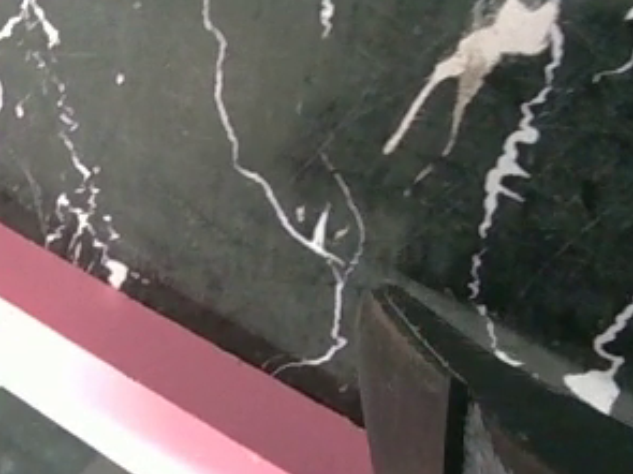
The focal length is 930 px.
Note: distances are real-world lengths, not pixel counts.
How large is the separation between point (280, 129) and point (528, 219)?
1.77 inches

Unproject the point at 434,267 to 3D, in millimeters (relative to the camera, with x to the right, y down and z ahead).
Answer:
(19, 5, 161)

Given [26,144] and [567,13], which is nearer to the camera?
[567,13]

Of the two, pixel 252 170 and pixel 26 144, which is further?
pixel 26 144

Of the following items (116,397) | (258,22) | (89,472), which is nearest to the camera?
(258,22)

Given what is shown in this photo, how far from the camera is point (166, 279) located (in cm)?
19.1

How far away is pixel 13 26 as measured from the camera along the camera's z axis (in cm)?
18.3

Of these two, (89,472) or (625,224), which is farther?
(89,472)

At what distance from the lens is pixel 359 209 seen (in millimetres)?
163

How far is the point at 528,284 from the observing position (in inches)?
6.07

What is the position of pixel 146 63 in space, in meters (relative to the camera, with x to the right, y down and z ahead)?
(-0.032, -0.033, 0.172)

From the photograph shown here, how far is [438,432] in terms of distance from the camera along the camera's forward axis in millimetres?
102

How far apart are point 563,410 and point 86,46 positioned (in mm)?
120

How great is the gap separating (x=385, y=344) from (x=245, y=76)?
0.191ft

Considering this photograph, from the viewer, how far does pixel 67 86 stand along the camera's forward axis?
18.3cm

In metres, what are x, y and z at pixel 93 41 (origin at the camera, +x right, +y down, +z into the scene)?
(-0.043, -0.038, 0.176)

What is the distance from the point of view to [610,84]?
0.446 feet

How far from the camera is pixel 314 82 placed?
15.7 cm

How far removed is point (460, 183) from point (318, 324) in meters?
0.042

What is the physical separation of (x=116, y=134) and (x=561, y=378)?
93 millimetres

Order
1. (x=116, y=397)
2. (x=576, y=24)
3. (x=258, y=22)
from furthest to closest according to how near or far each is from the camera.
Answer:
(x=116, y=397), (x=258, y=22), (x=576, y=24)

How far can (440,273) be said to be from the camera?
0.161 m

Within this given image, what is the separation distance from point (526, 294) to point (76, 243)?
0.097 meters
